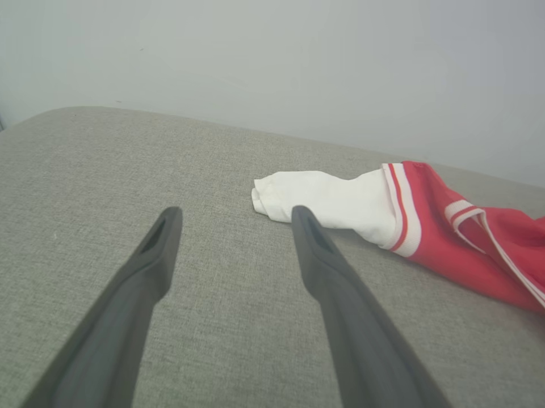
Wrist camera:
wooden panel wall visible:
No.
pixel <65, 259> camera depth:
17 cm.
